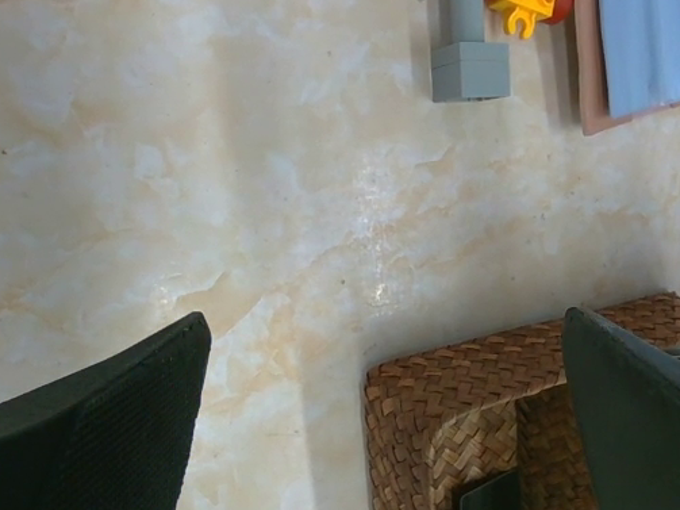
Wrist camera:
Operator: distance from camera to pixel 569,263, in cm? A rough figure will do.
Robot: Approx. 39 centimeters
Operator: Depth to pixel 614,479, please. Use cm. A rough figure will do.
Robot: Approx. 11 centimeters
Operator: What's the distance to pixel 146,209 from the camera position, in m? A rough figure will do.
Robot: Approx. 0.29 meters
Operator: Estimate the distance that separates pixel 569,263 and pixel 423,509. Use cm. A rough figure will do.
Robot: Approx. 20 centimeters
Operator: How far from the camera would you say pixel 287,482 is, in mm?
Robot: Approx. 339 millimeters
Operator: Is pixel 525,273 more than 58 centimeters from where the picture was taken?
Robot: No
